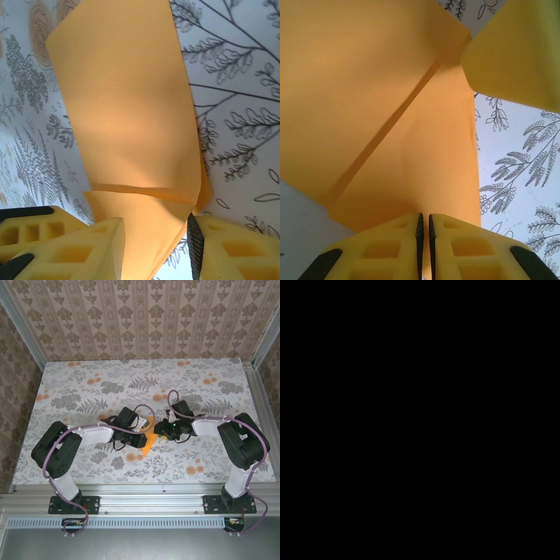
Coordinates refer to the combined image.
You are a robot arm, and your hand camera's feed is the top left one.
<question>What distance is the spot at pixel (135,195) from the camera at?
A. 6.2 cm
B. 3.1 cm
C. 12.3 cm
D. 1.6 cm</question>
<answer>C</answer>
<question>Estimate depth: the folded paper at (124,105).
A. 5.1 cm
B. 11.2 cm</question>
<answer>B</answer>
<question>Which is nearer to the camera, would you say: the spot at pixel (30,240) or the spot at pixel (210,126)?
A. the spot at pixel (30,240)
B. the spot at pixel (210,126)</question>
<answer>B</answer>
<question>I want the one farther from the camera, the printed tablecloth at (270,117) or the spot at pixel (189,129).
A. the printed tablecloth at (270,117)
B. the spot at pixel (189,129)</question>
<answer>B</answer>
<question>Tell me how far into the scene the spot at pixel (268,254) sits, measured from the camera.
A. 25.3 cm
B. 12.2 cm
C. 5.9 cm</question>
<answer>C</answer>
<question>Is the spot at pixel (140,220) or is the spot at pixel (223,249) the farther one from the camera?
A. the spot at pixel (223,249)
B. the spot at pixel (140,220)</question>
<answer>B</answer>
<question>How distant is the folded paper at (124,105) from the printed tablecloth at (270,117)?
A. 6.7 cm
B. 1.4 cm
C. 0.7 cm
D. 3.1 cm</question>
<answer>A</answer>
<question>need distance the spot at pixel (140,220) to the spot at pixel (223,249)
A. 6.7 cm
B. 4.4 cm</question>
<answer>A</answer>
